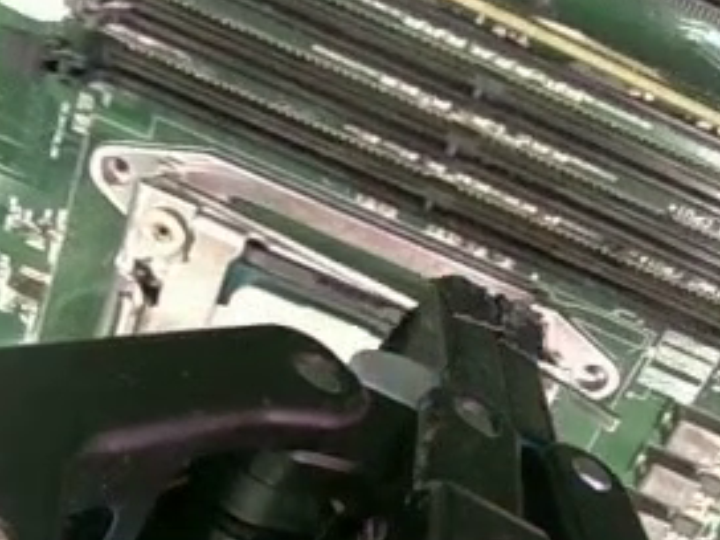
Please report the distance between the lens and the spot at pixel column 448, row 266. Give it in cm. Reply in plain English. From where the picture was taken, the spot at pixel column 448, row 266 is about 18.7cm away.
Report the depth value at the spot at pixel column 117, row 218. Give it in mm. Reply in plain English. The spot at pixel column 117, row 218 lies at roughly 197mm from the camera.
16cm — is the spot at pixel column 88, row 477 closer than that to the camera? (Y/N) Y
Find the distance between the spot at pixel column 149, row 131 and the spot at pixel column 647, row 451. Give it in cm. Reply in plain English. The Euclidean distance from the spot at pixel column 149, row 131 to the spot at pixel column 647, row 451 measures 10.9cm.
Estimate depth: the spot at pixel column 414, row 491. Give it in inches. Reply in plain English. Along the camera's viewing axis, the spot at pixel column 414, row 491 is 3.9in out.
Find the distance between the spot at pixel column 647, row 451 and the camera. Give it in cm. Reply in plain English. The spot at pixel column 647, row 451 has a depth from the camera of 19.5cm.
